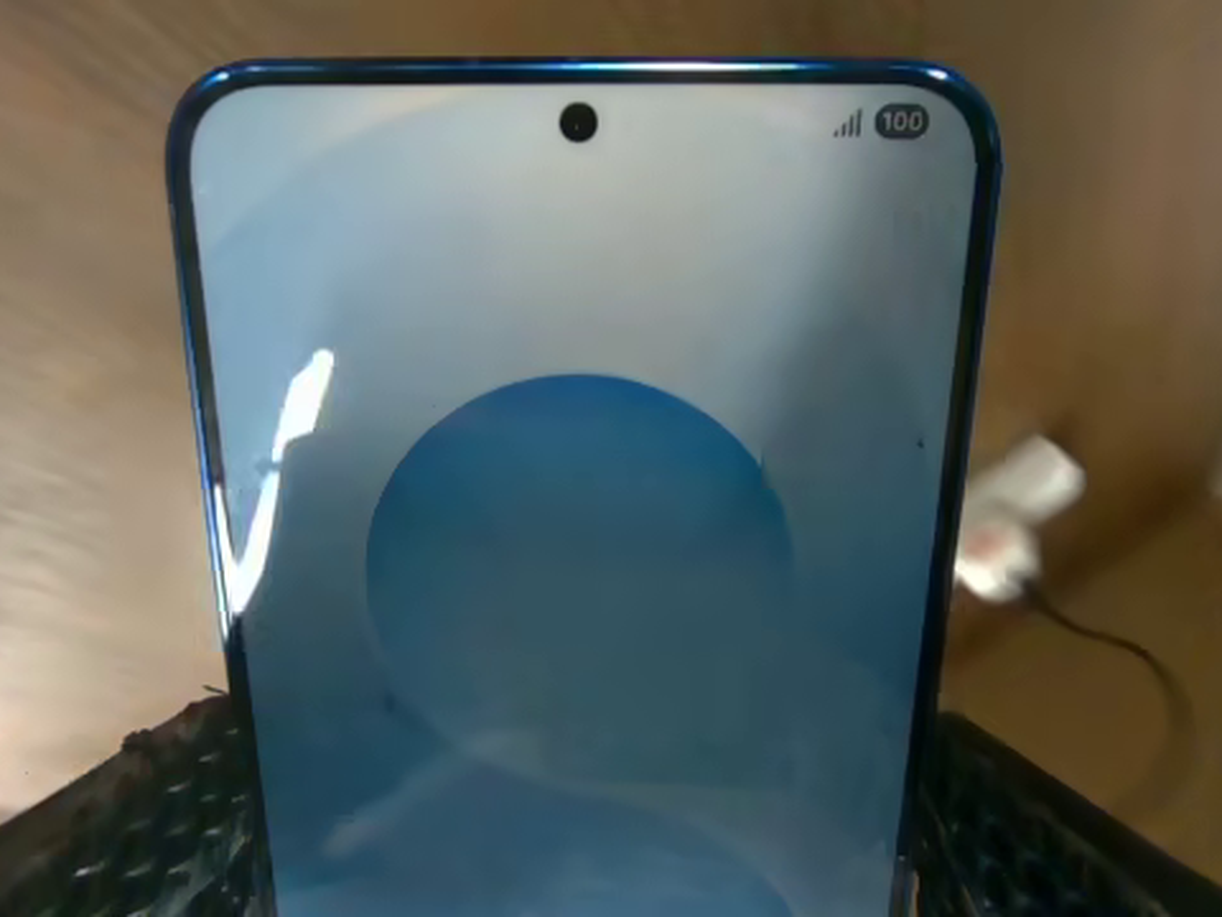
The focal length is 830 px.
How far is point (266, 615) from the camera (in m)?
0.087
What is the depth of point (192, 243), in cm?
7.7
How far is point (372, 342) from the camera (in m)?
0.079
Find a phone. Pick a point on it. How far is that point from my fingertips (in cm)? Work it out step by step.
Where the fingertips would meet: at (591, 752), depth ≈ 9.5 cm
Phone: at (584, 284), depth ≈ 7.7 cm
Forward = object depth - fingertip depth = 7.7 - 9.5 = -1.8 cm
Right of the fingertips ≈ 0.0 cm
Down from the fingertips ≈ -5.0 cm
Total distance = √(forward² + right² + down²) = √((-1.8)² + 0.0² + (-5.0)²) = 5.3 cm
